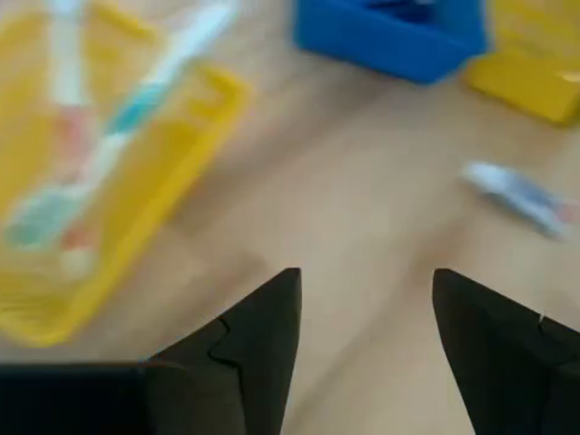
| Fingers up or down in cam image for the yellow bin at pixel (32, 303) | down |
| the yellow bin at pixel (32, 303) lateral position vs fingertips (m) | 0.132 left |
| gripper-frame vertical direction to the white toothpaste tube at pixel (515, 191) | down |
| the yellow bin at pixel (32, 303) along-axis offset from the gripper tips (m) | 0.038 |
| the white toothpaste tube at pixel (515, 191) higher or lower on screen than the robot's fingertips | higher |
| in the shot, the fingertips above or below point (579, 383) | above |
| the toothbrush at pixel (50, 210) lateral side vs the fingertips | left |
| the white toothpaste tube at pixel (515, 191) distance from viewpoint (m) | 0.299 |
